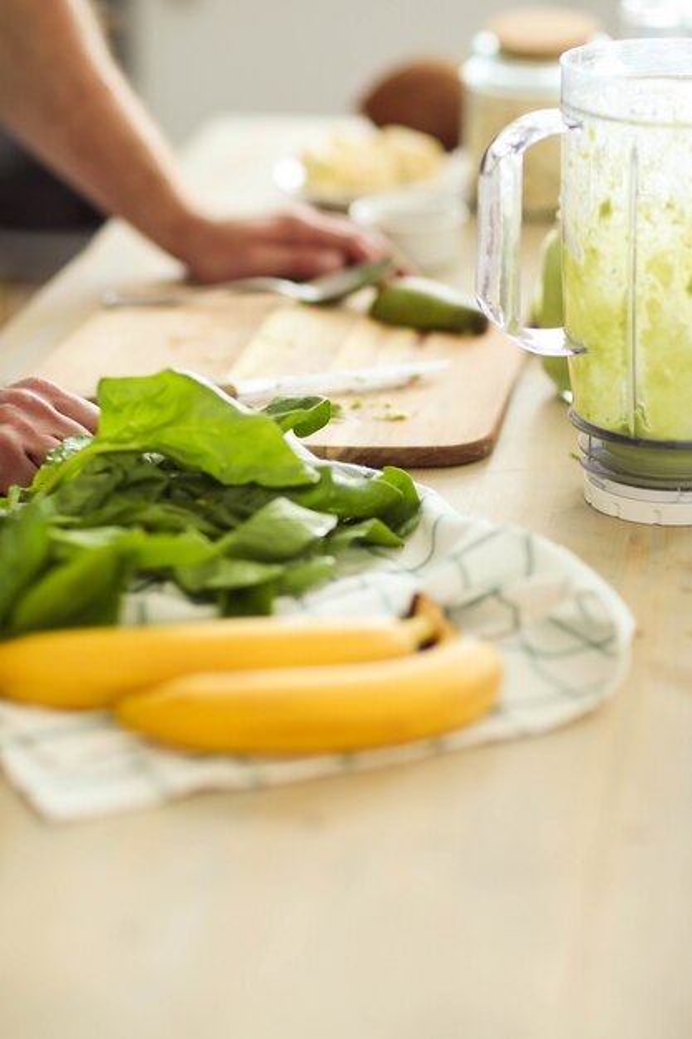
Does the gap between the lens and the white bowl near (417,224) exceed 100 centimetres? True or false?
true
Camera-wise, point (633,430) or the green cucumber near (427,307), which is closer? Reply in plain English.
Between point (633,430) and the green cucumber near (427,307), the one closer to the camera is point (633,430).
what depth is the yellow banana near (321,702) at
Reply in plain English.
Seen from the camera, the yellow banana near (321,702) lies at a depth of 140 centimetres.
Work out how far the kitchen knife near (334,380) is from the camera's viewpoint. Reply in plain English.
The estimated depth of the kitchen knife near (334,380) from the camera is 192 centimetres.
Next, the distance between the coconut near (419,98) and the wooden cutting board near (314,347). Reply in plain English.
Measured point to point, the coconut near (419,98) and the wooden cutting board near (314,347) are 74 centimetres apart.
